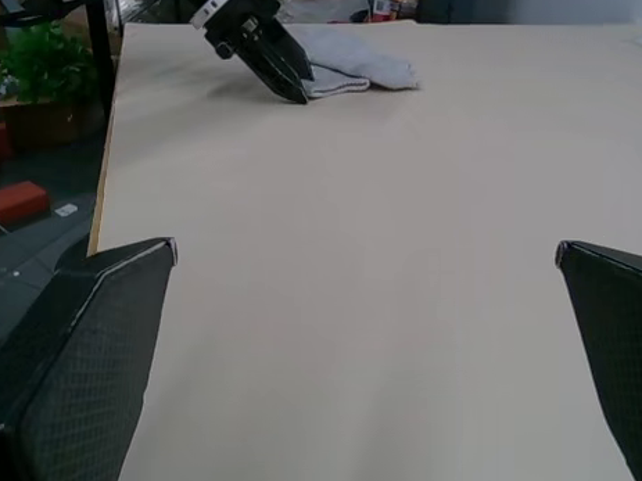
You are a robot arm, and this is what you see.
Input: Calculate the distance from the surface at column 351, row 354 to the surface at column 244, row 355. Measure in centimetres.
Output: 4.4 centimeters.
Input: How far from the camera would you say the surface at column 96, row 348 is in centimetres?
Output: 7.1 centimeters.
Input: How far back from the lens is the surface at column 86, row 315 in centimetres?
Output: 6.9 centimeters.
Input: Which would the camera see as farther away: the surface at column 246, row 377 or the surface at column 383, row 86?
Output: The surface at column 383, row 86.
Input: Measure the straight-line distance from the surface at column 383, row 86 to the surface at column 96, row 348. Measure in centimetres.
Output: 47.6 centimeters.
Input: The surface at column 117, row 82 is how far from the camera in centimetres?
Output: 48.9 centimeters.
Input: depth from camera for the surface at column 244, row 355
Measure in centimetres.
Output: 22.7 centimeters.
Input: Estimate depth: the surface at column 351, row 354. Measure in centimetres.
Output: 22.7 centimeters.
